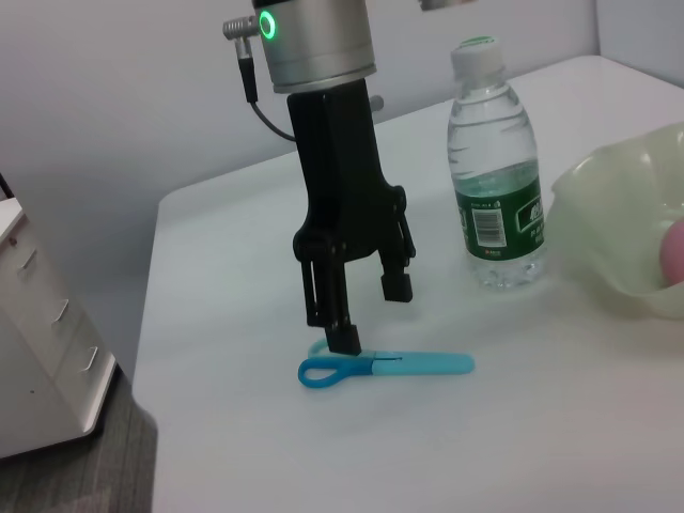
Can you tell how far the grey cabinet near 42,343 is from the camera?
1526 mm
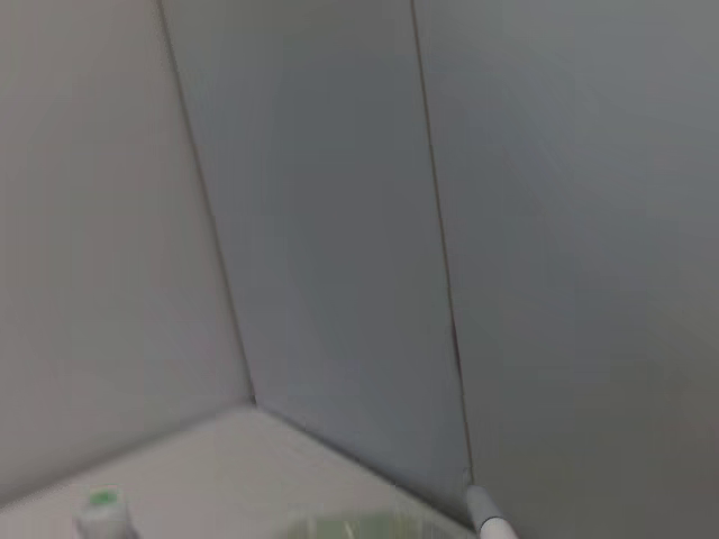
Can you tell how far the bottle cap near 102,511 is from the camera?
435 mm
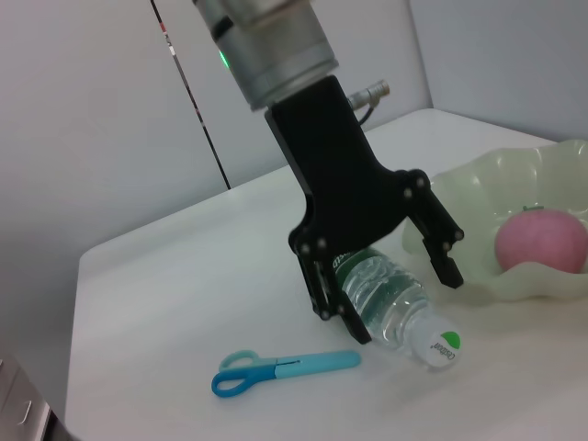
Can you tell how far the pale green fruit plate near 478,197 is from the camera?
543 mm
